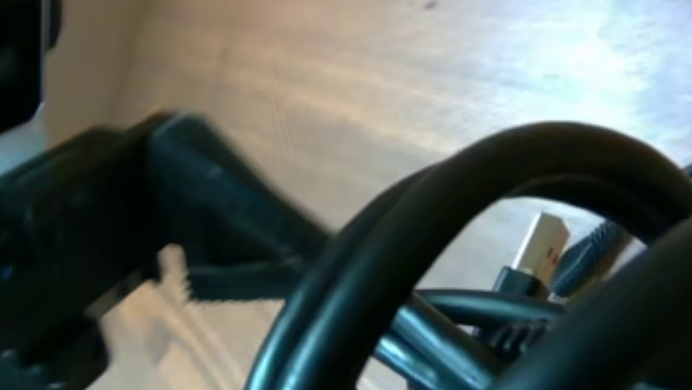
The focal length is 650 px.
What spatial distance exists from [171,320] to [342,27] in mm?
301

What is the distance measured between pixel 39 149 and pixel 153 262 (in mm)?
58

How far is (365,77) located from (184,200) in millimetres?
273

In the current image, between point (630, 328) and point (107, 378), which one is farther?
point (107, 378)

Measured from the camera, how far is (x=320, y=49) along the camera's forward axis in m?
0.50

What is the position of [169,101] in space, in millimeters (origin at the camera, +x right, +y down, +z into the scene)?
(-187, -99, 685)

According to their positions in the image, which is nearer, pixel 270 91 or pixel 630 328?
pixel 630 328

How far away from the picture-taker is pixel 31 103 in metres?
0.17

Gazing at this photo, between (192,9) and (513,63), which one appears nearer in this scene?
(513,63)

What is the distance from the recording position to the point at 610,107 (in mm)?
320

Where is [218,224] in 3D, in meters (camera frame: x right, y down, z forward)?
(-0.040, 0.009, 0.201)

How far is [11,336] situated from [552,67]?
0.28 metres

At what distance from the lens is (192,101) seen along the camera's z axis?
648 millimetres

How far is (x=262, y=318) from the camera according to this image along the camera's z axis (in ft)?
1.58

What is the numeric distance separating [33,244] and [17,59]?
4.9 centimetres

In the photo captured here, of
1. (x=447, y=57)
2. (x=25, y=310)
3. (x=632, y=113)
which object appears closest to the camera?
(x=25, y=310)

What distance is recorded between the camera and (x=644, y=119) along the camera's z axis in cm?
30.7

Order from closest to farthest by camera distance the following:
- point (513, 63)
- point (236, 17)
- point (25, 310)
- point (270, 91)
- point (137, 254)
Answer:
point (25, 310), point (137, 254), point (513, 63), point (270, 91), point (236, 17)

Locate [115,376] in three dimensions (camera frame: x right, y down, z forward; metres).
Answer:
(-0.245, 0.194, 0.657)

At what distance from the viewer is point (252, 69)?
57.0 centimetres

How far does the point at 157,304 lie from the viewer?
2.011 ft

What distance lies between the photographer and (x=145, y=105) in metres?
0.74

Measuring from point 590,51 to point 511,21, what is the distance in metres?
0.05
